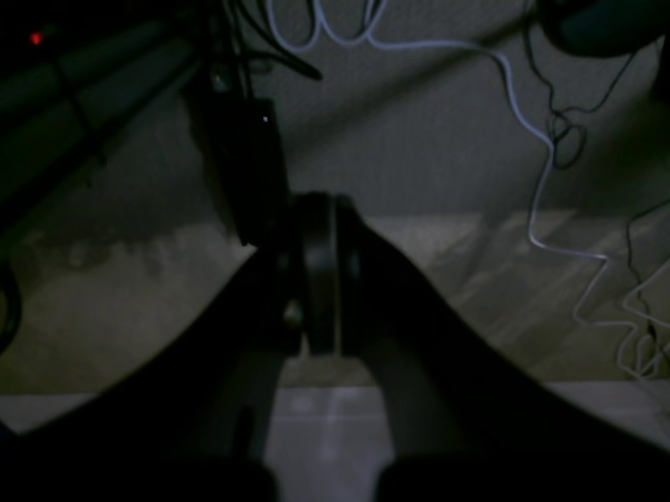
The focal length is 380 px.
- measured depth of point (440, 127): 0.60 m
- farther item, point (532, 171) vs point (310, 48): point (532, 171)
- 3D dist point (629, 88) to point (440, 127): 0.29 m
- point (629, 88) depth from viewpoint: 0.58 m
